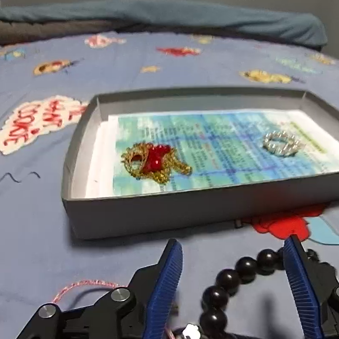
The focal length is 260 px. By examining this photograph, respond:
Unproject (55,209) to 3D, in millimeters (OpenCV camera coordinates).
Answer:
(-93, 31, 193)

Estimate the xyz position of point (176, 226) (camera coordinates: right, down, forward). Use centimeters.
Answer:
(0.4, 3.8, 17.2)

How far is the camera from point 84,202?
149mm

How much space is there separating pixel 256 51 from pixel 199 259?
82.1cm

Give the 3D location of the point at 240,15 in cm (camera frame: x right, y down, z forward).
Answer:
(27.9, -71.0, 100.4)

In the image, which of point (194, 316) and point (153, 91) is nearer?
point (194, 316)

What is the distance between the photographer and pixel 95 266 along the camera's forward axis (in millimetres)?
154

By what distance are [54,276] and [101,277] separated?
0.109 ft

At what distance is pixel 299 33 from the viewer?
1006 millimetres

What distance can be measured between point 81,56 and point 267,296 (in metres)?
0.678

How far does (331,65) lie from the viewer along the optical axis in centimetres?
75.0

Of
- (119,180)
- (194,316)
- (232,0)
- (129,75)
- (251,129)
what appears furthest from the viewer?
(232,0)

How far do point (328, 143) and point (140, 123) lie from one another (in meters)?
0.228

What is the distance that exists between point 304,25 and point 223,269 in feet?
4.237

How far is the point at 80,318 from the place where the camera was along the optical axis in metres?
0.075

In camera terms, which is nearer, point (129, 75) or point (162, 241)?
point (162, 241)

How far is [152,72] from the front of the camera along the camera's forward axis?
50.0 cm

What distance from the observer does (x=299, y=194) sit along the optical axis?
17.3 cm

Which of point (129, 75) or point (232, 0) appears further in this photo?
point (232, 0)

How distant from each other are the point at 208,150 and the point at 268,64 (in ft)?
1.614

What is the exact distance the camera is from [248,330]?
4.52 inches

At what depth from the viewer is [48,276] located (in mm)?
144

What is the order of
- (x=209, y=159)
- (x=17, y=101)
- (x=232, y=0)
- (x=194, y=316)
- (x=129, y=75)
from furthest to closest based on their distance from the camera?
(x=232, y=0)
(x=129, y=75)
(x=17, y=101)
(x=209, y=159)
(x=194, y=316)
